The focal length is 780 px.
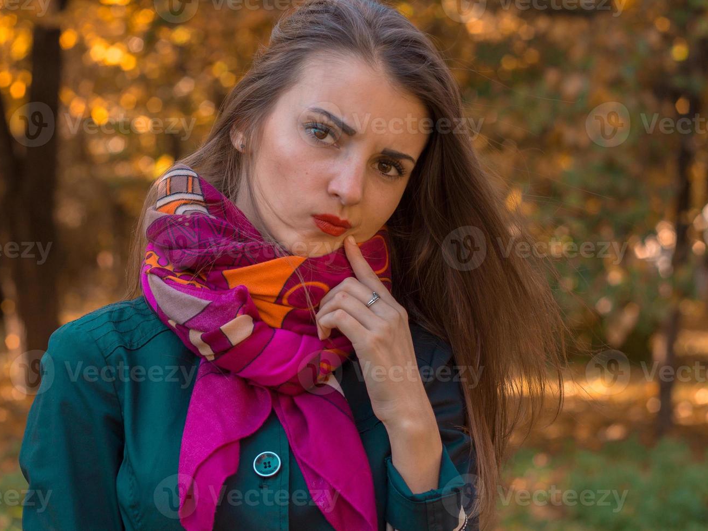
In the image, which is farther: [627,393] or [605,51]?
[627,393]

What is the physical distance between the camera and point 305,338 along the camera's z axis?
1865 millimetres

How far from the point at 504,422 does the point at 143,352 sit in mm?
1043

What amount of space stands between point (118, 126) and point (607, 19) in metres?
4.09

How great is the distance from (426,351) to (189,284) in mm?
678

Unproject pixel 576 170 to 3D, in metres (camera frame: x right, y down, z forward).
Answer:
(1.61, -0.69, 5.68)

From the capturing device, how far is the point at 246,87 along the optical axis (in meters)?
2.09

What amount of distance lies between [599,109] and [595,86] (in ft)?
0.62

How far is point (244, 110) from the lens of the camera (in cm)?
205

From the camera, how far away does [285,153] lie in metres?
1.82

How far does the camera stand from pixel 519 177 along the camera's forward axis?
18.8ft

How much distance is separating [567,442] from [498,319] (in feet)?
18.5

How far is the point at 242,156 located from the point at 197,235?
1.15ft

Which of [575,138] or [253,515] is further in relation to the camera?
[575,138]

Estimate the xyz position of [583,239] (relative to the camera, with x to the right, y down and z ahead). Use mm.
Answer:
(1639, -184, 5602)

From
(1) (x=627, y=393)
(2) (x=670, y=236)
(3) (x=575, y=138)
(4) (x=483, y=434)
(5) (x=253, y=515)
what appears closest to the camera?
(5) (x=253, y=515)

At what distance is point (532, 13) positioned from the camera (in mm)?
6341

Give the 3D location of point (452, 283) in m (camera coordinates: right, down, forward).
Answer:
(0.28, 0.05, 2.25)

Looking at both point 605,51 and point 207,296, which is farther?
point 605,51

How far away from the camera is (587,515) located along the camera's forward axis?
18.0ft

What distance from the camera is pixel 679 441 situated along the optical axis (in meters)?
7.22

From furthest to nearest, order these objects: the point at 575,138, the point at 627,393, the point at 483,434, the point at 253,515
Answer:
the point at 627,393 → the point at 575,138 → the point at 483,434 → the point at 253,515

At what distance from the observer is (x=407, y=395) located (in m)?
1.80
